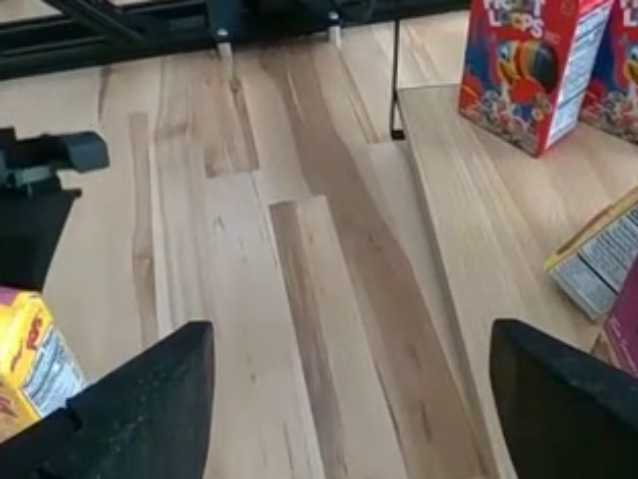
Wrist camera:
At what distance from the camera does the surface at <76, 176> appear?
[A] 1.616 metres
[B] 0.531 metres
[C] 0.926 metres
[B]

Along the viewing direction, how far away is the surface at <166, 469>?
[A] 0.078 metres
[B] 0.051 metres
[A]

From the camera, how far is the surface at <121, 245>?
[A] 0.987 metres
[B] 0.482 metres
[B]

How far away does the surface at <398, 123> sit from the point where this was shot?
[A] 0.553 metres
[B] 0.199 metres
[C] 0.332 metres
[A]

